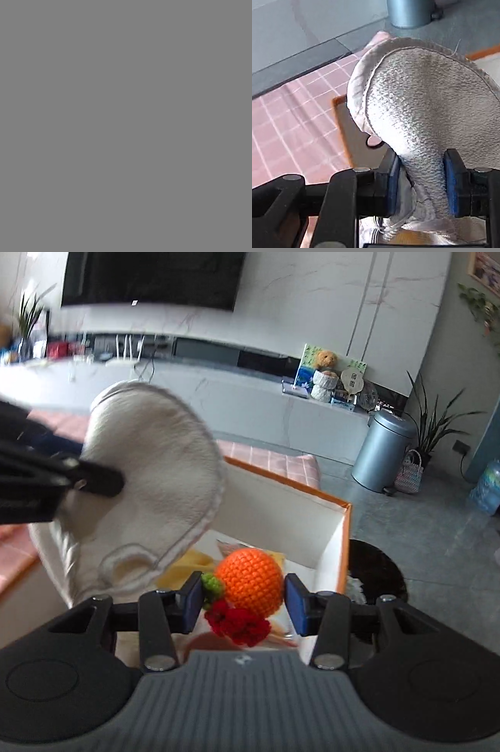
From this vantage point, how far off is the white fabric slipper located at column 437, row 107 (cm)? Digits only.
16.1
Order the low TV cabinet located at column 252, row 17 and the surface at column 363, row 186 by distance to the camera: which is closest?
surface at column 363, row 186
which is nearer, the surface at column 320, row 82 or the surface at column 447, row 92
surface at column 447, row 92
Which one is more distant from the lens: the surface at column 300, row 151 or the surface at column 433, row 37?
surface at column 433, row 37
Who is nearer to the camera, the surface at column 362, row 112 or the surface at column 311, row 157?
surface at column 362, row 112
Measure the low TV cabinet located at column 252, row 17 to the white fabric slipper located at column 437, row 107, straight line. In cm, please. Digits only.
139.5
